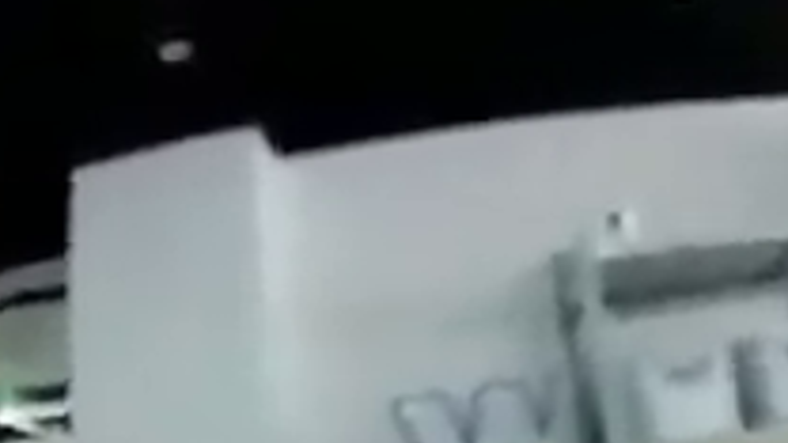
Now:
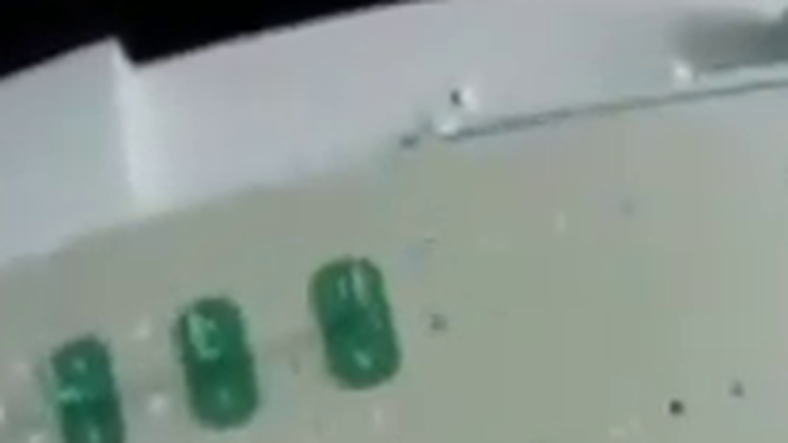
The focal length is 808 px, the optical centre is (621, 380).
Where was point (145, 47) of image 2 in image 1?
[291, 138]
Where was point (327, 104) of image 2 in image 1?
[478, 216]
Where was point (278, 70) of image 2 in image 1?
[428, 176]
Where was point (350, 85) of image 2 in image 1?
[502, 198]
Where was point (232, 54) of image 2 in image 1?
[381, 155]
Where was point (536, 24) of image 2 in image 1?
[697, 148]
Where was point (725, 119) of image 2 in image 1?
out of view
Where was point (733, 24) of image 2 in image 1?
out of view
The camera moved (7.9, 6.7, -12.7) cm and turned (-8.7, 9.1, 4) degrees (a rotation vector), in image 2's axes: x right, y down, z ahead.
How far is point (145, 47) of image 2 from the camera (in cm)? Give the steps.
In image 1: (291, 138)
Lens distortion: too large to triangulate
Estimated depth ~ 229.4 cm
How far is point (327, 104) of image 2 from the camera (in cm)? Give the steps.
In image 1: (478, 216)
Lens distortion: too large to triangulate
Estimated depth ~ 255.3 cm
